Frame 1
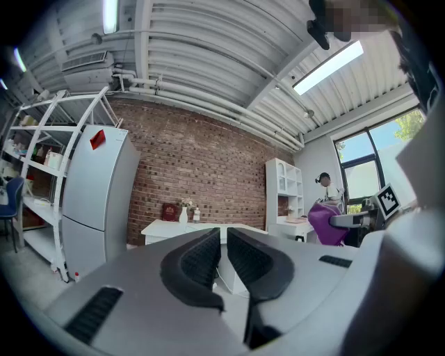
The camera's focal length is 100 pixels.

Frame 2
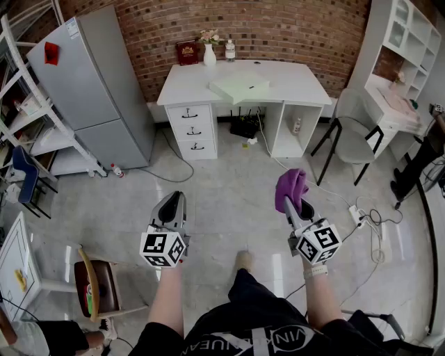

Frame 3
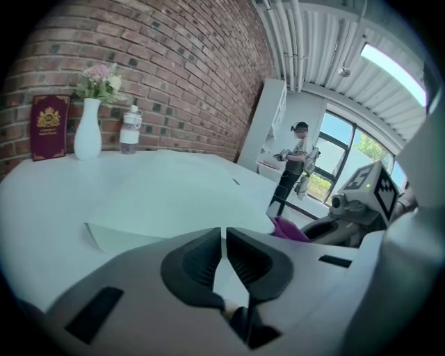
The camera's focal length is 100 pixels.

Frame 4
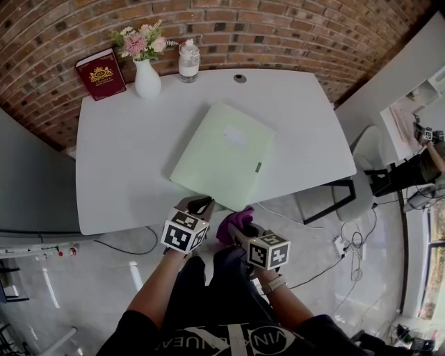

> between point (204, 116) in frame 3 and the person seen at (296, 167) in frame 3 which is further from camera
the person seen at (296, 167) in frame 3
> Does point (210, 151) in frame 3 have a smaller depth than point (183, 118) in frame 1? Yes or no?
yes
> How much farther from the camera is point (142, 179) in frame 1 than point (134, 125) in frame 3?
0.85 m
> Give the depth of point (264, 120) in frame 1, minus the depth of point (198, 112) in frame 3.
1.06 m
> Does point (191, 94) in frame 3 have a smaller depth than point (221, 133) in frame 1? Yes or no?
yes
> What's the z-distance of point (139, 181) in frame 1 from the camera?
1.15 m
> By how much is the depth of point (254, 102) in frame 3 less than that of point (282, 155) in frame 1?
1.28 m
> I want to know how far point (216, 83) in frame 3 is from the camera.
0.62 m
